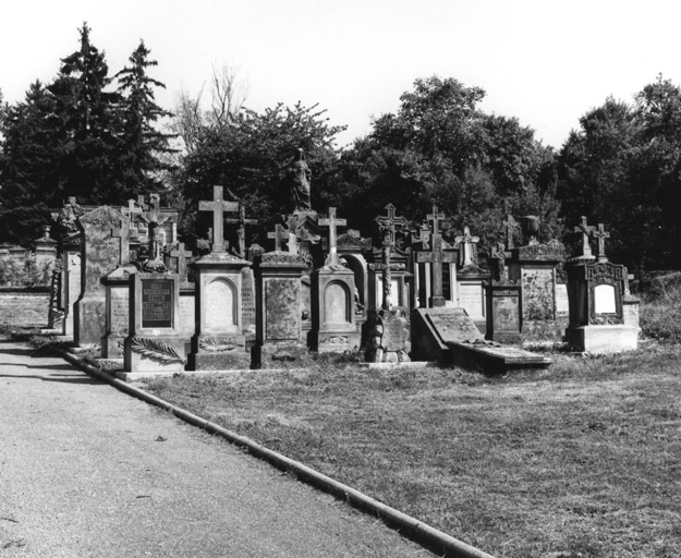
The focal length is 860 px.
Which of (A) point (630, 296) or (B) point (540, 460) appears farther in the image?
(A) point (630, 296)

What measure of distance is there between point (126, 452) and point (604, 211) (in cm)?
3809

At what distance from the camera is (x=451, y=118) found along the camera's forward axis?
166 feet

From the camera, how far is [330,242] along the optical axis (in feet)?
63.0

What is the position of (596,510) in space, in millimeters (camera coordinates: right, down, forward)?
(1675, 1515, 5637)

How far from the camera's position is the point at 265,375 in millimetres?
14258

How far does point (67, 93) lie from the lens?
50.4 metres

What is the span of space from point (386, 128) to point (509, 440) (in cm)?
4505

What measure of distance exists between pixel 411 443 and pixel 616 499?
254 centimetres

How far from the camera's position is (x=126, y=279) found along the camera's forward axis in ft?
62.0

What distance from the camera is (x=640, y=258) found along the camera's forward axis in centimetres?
4247

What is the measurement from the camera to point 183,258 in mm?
23562

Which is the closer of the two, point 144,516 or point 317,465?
point 144,516

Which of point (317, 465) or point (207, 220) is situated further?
point (207, 220)

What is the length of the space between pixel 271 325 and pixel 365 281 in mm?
9675

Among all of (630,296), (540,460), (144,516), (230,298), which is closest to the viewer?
(144,516)

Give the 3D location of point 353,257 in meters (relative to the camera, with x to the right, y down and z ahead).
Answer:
(0.40, -0.64, 26.09)

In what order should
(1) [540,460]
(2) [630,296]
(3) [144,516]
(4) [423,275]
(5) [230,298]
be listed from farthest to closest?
(4) [423,275] → (2) [630,296] → (5) [230,298] → (1) [540,460] → (3) [144,516]

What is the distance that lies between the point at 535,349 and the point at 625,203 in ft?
81.7

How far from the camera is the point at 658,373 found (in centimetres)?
1347

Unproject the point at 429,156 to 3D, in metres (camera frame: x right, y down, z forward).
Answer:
(5.29, -7.25, 51.00)

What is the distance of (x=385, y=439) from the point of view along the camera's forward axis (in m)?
8.30

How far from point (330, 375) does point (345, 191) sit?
37054 mm
